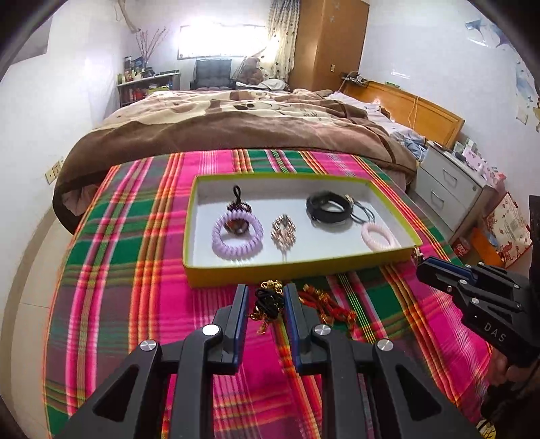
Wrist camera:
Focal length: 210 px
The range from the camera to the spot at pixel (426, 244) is 10.4 inches.
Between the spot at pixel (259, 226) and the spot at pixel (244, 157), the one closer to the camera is the spot at pixel (259, 226).
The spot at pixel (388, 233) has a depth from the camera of 10.2 inches.
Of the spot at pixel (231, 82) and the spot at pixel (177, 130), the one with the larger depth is the spot at pixel (231, 82).
